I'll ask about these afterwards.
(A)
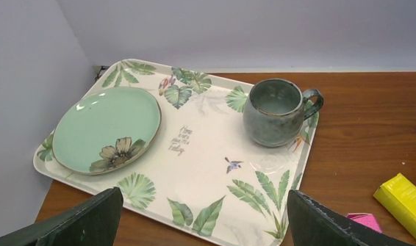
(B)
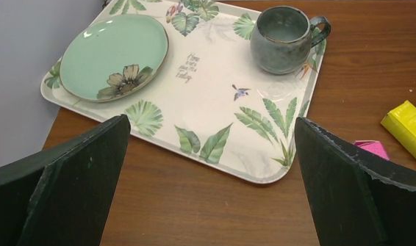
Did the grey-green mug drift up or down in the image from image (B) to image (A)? down
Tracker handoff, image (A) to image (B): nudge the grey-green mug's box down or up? up
